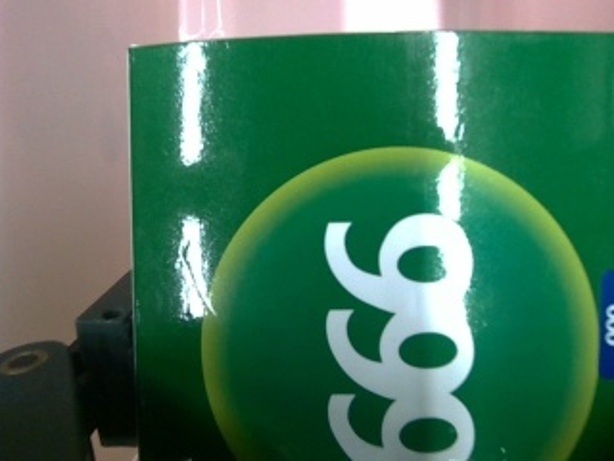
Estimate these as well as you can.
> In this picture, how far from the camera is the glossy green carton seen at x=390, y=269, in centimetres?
6.2 cm.
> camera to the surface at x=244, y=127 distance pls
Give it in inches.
2.5 in.
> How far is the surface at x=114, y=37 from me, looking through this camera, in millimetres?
211 mm.
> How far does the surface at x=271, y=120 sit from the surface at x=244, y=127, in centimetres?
0.4 cm.
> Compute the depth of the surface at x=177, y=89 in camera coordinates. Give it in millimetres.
66 mm.
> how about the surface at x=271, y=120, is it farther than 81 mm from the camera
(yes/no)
No.
